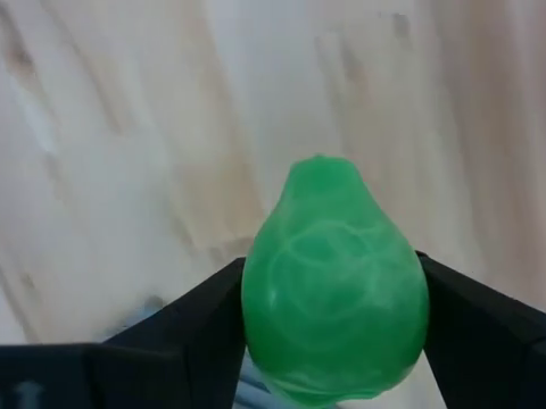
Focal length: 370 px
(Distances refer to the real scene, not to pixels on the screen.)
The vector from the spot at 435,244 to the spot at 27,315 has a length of 7.7in.
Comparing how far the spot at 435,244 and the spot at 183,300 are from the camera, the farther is the spot at 435,244.
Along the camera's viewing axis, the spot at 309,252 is 2.8in out.
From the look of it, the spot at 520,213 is 6.6in from the camera.
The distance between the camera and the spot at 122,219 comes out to 6.7in.
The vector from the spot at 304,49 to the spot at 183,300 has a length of 4.8in.
